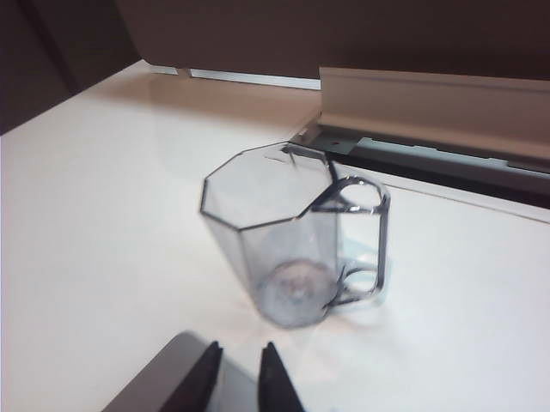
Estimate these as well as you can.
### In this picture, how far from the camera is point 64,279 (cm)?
34.7 centimeters

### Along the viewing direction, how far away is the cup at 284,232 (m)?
0.196 meters

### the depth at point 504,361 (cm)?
21.5 centimeters

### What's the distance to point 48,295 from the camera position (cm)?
33.5 centimeters

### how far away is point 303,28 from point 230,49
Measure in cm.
13.9 centimeters

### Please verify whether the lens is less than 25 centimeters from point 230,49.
nope

